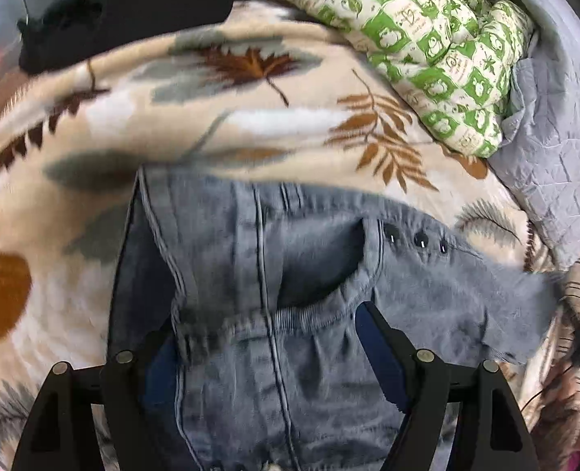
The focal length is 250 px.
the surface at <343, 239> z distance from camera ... 15.1 centimetres
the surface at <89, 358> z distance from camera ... 9.8 centimetres
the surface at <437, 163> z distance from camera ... 24.3 centimetres
